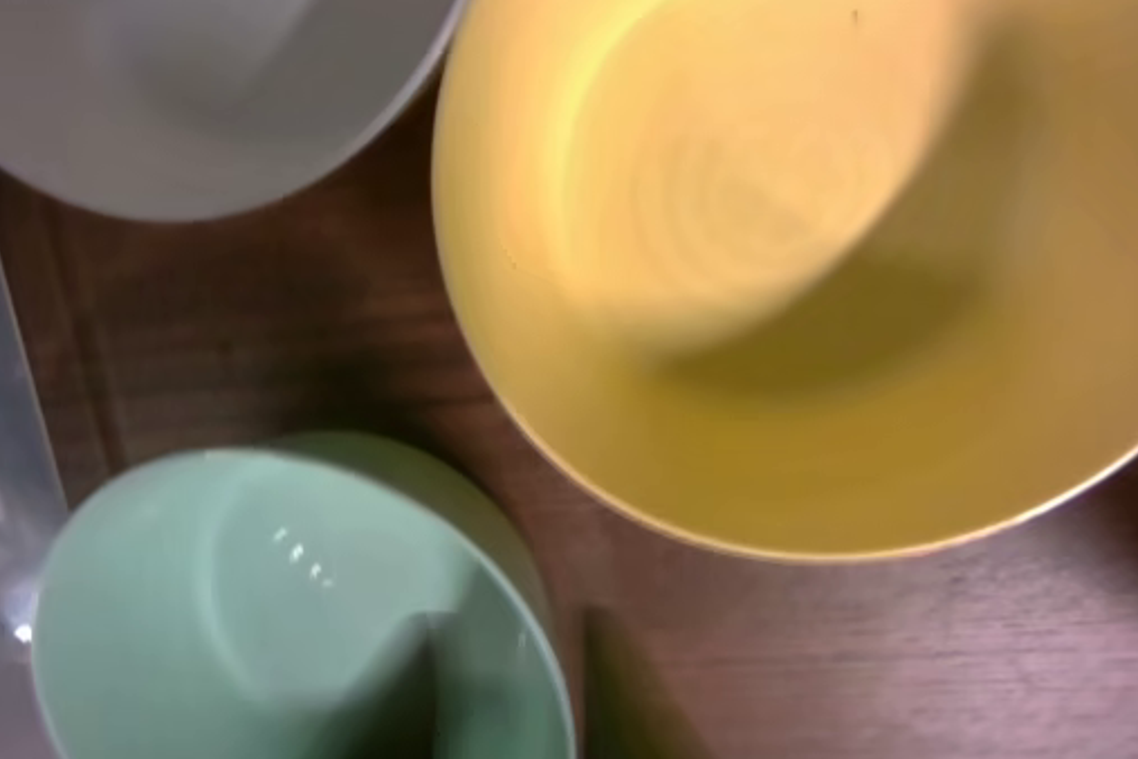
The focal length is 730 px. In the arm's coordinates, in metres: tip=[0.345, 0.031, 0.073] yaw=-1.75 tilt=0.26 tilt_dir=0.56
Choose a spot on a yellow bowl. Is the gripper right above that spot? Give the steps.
Yellow bowl: at (824, 203)
Going straight down, the gripper lands at: (553, 450)
Gap right in the image ≈ 0.054 m
Gap up in the image ≈ 0.057 m
Image right, in the arm's axes = (cos(yaw), sin(yaw)) = (cos(-1.75), sin(-1.75)) = (-0.178, -0.984)
Image up, in the arm's axes = (-sin(yaw), cos(yaw)) = (0.984, -0.178)
Move = gap right · image right + gap up · image up = 0.054 · (-0.178, -0.984) + 0.057 · (0.984, -0.178) = (0.046, -0.063) m
Target = tip + move = (0.345, 0.031) + (0.046, -0.063) = (0.391, -0.032) m
Distance to move = √(0.046² + (-0.063)²) = 0.078 m
Lined up (within 0.02 m)? 0.078 ≥ 0.02, so no
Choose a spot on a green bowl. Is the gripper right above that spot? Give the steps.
Green bowl: at (252, 567)
Going straight down, the gripper lands at: (553, 450)
Gap right in the image ≈ -0.079 m
Gap up in the image ≈ -0.039 m
Image right, in the arm's axes = (cos(yaw), sin(yaw)) = (cos(-1.75), sin(-1.75)) = (-0.178, -0.984)
Image up, in the arm's axes = (-sin(yaw), cos(yaw)) = (0.984, -0.178)
Move = gap right · image right + gap up · image up = -0.079 · (-0.178, -0.984) + (-0.039) · (0.984, -0.178) = (-0.024, 0.085) m
Target = tip + move = (0.345, 0.031) + (-0.024, 0.085) = (0.321, 0.116) m
Distance to move = √((-0.024)² + 0.085²) = 0.088 m
Lined up (within 0.02 m)? 0.088 ≥ 0.02, so no
